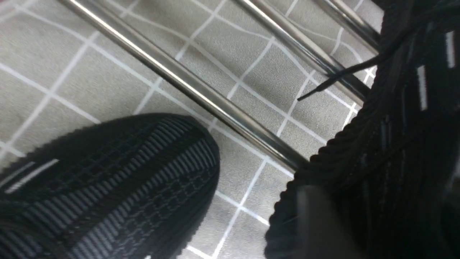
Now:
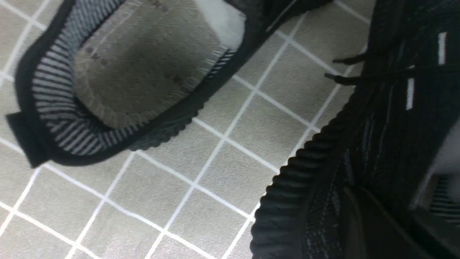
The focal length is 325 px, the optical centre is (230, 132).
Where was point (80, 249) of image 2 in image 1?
out of view
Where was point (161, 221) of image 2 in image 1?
out of view
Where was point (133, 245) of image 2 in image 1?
out of view
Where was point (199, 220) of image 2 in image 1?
out of view
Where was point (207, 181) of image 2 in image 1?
out of view
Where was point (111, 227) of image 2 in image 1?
out of view
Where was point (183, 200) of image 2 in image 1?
out of view
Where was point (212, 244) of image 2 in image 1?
out of view
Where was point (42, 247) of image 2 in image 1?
out of view
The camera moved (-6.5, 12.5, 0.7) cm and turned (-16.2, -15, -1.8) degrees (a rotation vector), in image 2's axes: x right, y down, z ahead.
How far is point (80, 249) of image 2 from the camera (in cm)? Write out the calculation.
Match in image 1: out of view, so can't triangulate
Estimated depth ~ 23.8 cm
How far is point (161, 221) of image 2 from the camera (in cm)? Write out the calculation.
Match in image 1: out of view, so can't triangulate
Estimated depth ~ 23.7 cm
